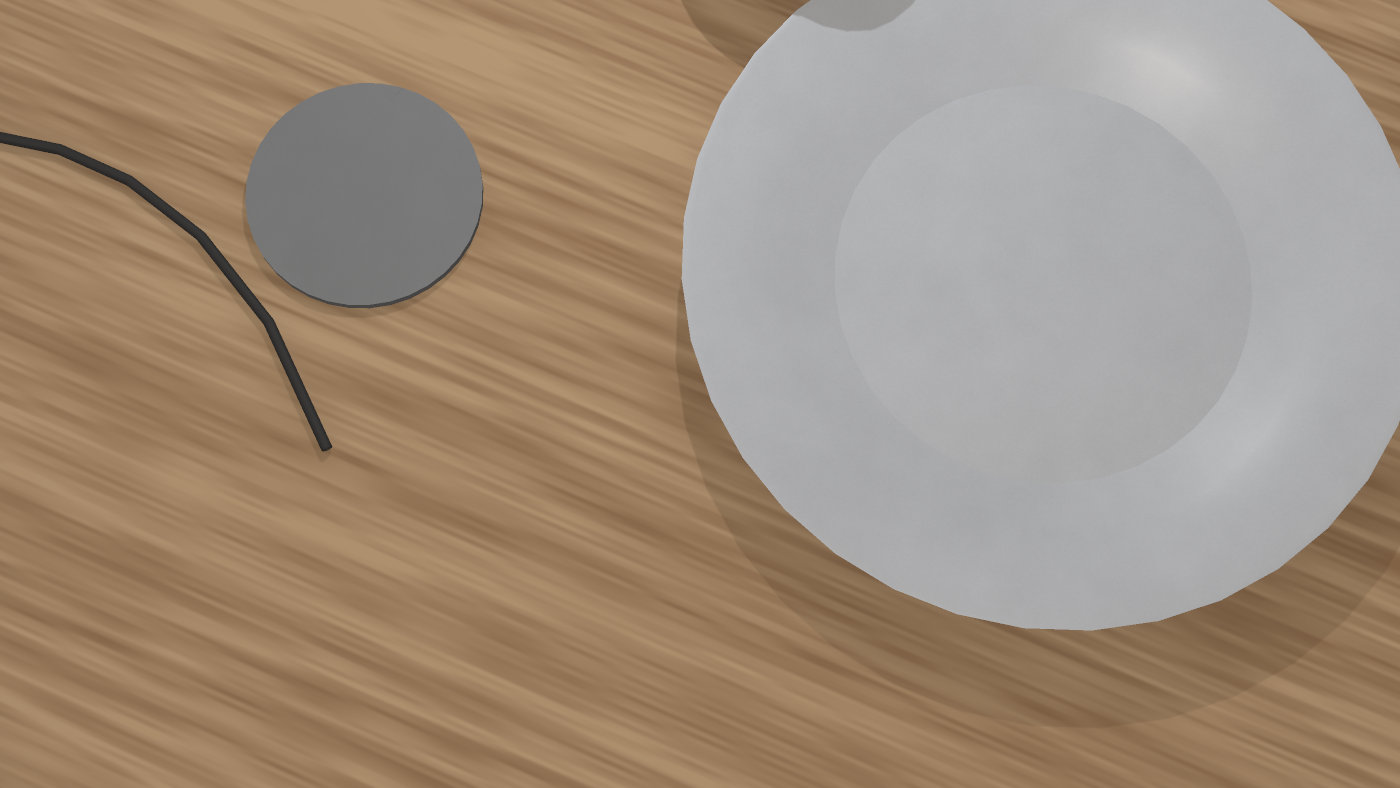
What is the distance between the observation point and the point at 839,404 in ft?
2.45

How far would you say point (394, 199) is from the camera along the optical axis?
0.77 meters

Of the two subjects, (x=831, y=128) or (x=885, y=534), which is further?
(x=831, y=128)

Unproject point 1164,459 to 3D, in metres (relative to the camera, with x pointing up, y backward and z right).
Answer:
(-0.024, -0.747, 0.167)

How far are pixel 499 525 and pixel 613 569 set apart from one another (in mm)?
44

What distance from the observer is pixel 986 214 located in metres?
0.77

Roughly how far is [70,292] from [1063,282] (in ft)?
1.20

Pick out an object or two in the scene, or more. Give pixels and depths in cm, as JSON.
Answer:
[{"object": "plate", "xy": [1050, 296], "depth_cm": 76.4}]

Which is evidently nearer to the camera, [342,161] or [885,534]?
[885,534]

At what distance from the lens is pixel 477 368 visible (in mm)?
758

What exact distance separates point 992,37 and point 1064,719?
10.08 inches

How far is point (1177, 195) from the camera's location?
0.78m

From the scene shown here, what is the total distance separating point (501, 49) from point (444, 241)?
0.267 feet

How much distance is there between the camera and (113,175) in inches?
30.38

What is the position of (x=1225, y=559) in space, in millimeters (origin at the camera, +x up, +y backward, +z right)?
(-58, -721, 183)

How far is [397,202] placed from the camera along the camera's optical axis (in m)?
0.77

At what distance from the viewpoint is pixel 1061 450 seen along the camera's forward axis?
0.75 meters
